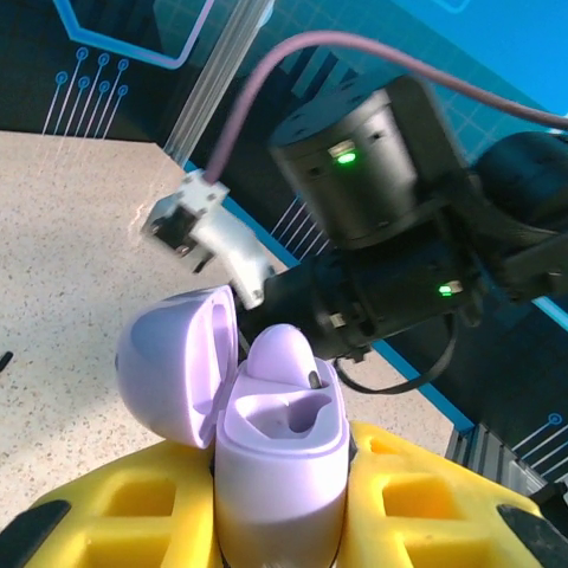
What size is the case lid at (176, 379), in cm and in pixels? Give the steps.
Real span ≈ 2.4 cm
Edge pixels: (176, 296), (176, 441)
Apparent span = 441 - 296 = 145 px
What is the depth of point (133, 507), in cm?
6.8
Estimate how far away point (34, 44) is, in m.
0.565
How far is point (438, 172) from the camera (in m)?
0.202
